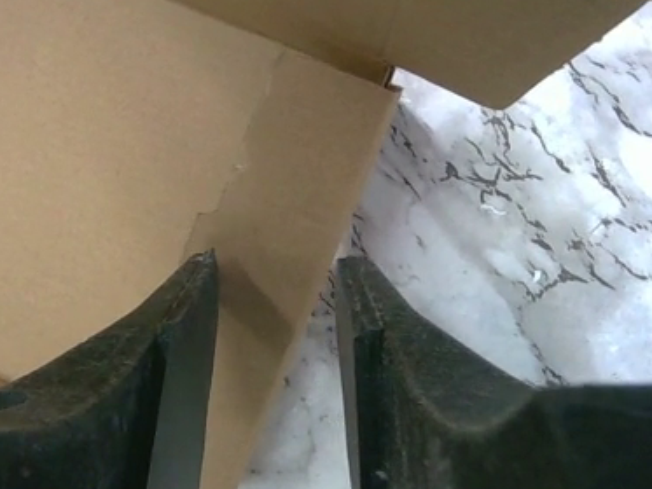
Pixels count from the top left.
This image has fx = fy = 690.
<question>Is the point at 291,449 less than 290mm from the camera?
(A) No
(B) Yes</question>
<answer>B</answer>
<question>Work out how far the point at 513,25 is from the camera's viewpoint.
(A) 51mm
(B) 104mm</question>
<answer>B</answer>
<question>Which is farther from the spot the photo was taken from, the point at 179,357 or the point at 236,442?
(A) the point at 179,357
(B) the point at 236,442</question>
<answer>B</answer>
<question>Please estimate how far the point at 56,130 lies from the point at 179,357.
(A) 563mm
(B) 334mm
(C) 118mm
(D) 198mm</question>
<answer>C</answer>
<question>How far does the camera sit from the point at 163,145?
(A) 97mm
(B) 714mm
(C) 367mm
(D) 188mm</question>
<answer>D</answer>
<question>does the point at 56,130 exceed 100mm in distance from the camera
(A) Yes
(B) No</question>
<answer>A</answer>
